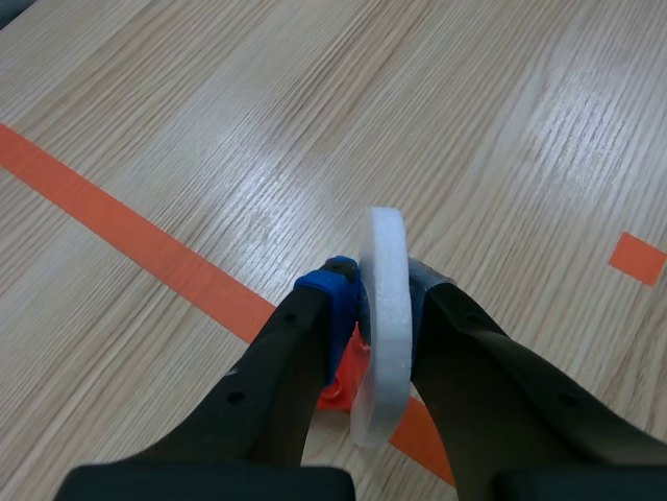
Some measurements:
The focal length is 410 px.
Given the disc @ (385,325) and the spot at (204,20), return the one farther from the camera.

The spot at (204,20).

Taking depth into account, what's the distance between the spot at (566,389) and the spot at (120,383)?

174 millimeters.

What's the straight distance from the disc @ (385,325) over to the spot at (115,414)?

135 millimeters.

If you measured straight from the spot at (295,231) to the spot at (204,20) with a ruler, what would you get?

163 millimeters.

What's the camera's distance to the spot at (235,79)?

238 millimeters.

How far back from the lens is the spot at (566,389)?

82 millimeters.

